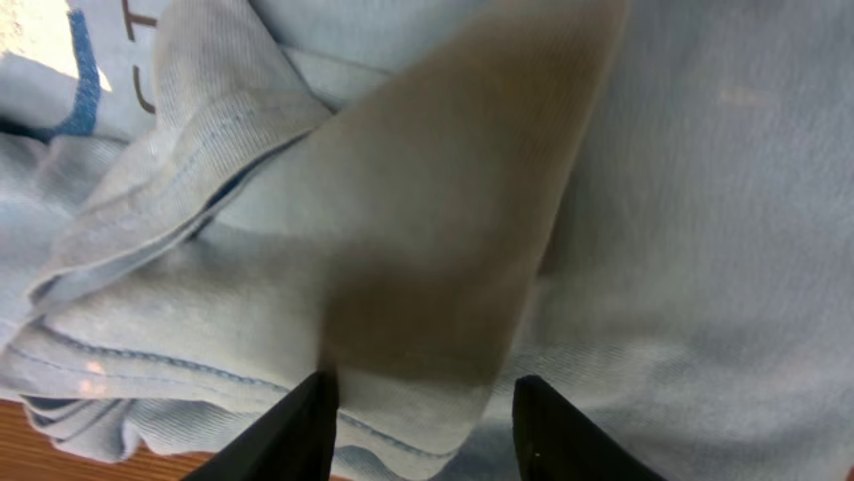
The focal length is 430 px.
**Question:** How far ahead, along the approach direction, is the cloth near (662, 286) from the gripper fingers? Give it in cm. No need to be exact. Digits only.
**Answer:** 2

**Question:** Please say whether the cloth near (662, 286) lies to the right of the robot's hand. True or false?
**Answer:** True.

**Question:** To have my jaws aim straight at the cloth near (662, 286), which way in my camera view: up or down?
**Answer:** up

